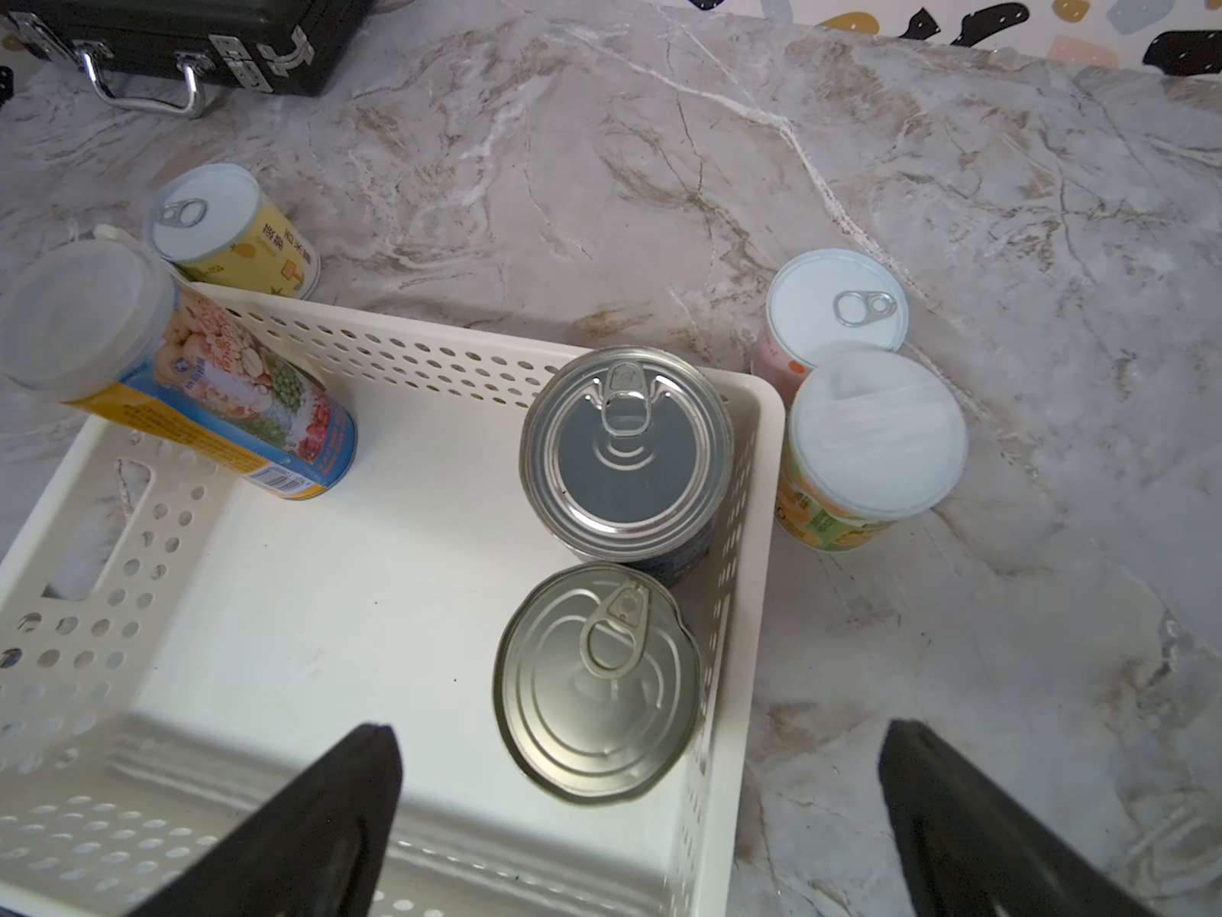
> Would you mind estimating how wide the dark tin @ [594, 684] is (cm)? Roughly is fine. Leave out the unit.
7
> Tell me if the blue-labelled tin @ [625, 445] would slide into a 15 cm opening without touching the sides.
yes
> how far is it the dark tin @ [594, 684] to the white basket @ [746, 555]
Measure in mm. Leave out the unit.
78
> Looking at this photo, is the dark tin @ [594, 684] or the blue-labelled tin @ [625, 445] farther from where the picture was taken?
blue-labelled tin
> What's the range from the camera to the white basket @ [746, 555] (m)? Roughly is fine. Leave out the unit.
0.22
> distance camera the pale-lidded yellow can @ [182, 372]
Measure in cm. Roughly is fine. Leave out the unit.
22
